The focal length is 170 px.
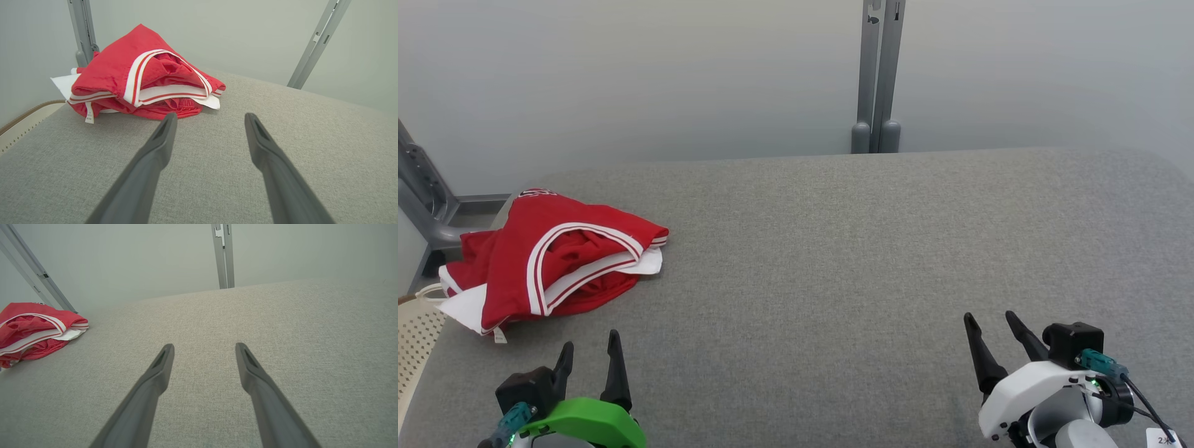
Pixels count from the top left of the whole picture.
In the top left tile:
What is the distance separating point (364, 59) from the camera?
0.656 meters

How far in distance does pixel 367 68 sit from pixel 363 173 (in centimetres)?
68.7

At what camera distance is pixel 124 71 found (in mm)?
211

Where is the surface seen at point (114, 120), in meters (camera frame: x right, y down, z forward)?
(-0.137, 0.014, 0.279)

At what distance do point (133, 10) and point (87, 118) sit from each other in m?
0.661

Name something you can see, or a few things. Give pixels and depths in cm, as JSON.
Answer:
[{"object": "bunched garment", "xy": [143, 80], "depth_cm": 22.4}]

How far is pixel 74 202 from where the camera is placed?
189mm

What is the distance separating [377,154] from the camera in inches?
11.67

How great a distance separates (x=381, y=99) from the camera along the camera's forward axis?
728 millimetres

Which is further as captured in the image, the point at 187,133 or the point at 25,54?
the point at 25,54

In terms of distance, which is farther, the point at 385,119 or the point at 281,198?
the point at 385,119

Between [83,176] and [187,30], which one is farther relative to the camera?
[187,30]

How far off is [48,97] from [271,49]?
0.894 metres

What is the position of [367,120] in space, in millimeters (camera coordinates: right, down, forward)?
(434, 22, 401)

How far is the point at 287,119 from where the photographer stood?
341 millimetres

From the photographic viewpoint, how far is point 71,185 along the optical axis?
200 millimetres

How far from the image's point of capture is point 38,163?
8.46 inches

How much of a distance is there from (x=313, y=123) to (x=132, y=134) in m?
0.350
